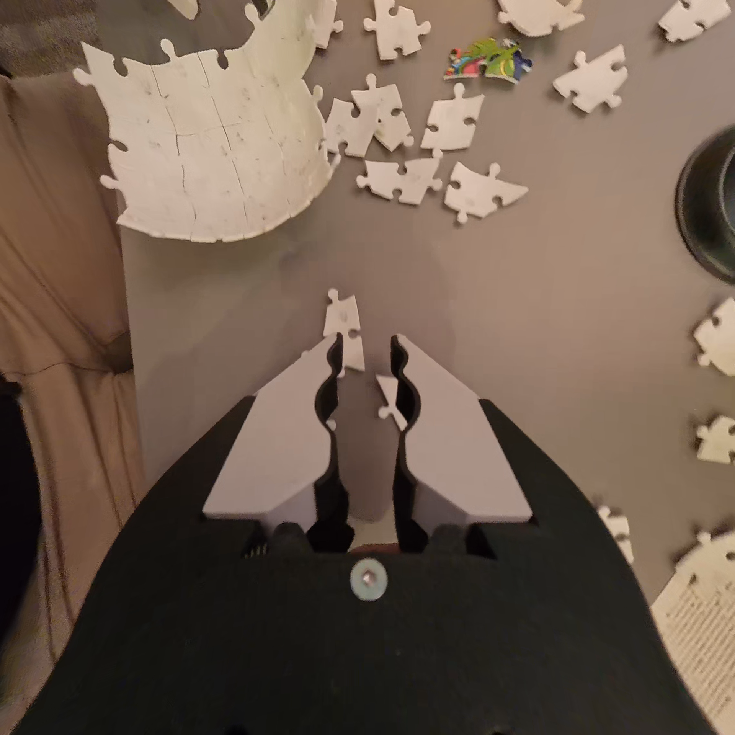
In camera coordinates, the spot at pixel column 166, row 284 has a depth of 17.4 cm.
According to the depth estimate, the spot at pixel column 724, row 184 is 15.5 cm from the camera.
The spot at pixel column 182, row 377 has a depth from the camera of 17.3 cm.
